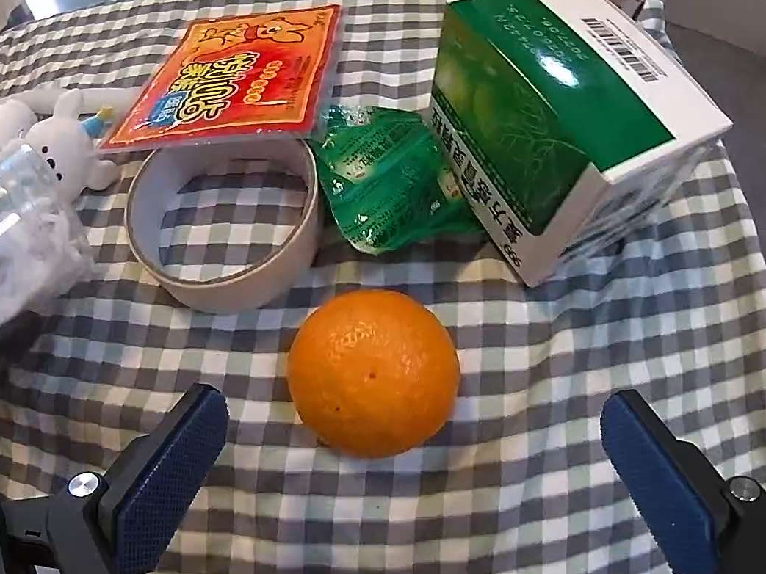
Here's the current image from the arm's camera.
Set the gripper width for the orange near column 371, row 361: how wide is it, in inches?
2.5 in
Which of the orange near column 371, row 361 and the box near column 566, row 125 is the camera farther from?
The orange
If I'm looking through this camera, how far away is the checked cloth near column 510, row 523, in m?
0.164 m
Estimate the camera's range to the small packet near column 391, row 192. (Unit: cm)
19.9 cm
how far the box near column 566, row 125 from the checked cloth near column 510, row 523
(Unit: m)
0.155 m
